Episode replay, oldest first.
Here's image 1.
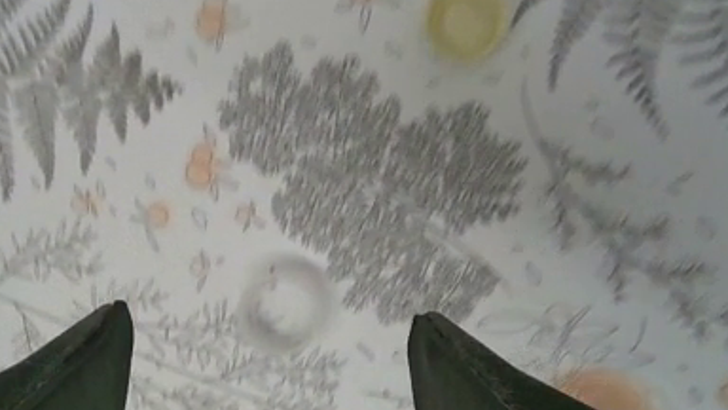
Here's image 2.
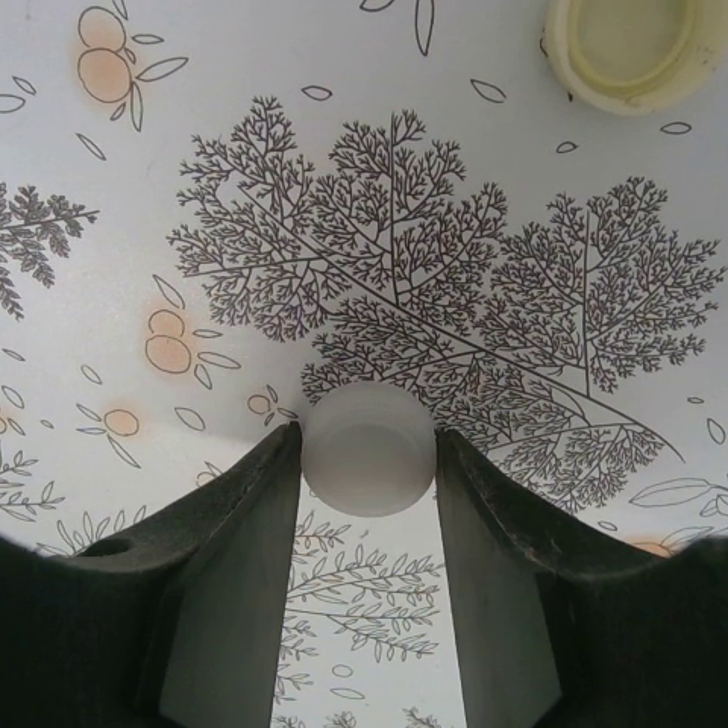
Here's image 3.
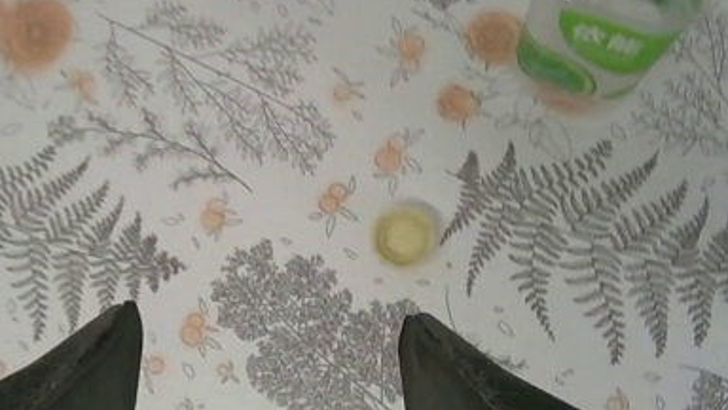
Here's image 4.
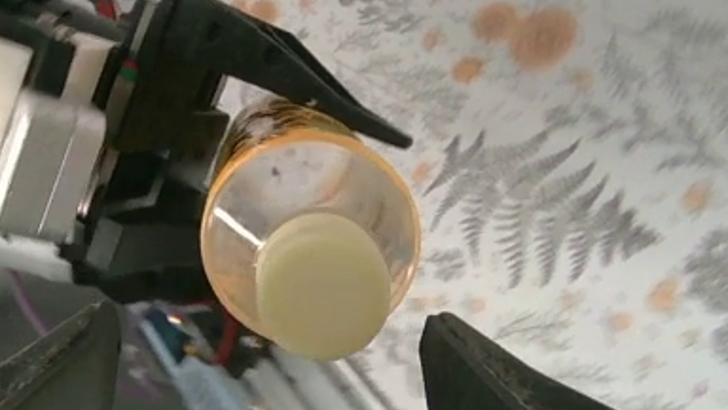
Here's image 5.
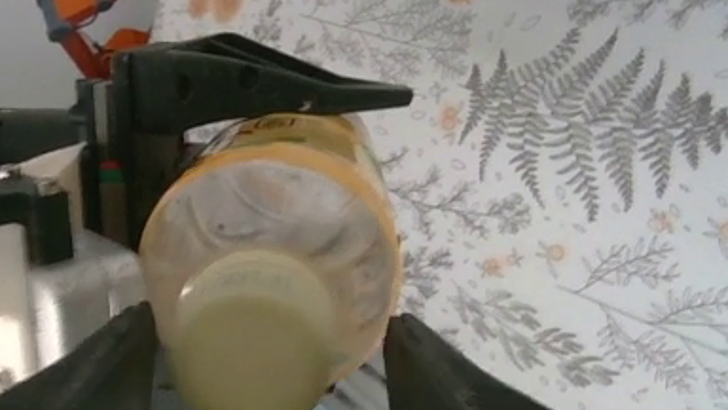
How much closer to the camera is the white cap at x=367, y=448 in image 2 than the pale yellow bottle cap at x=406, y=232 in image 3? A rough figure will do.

235 millimeters.

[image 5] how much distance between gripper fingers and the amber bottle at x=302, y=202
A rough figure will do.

26 millimeters.

